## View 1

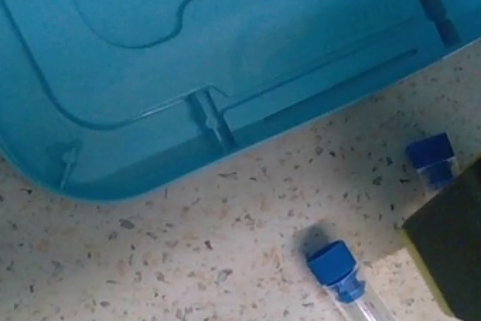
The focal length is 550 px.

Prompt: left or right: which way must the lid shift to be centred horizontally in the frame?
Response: Right

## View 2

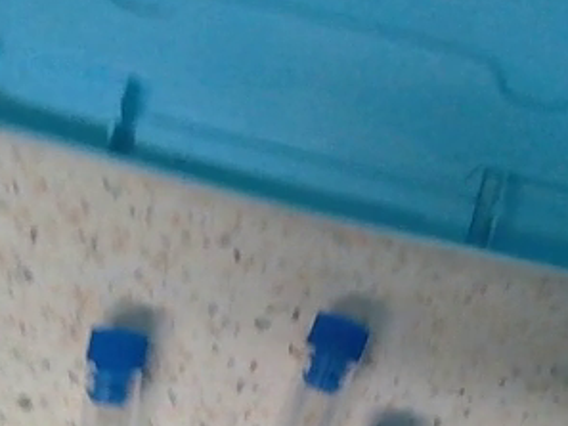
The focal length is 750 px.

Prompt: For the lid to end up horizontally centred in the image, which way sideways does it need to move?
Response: Left

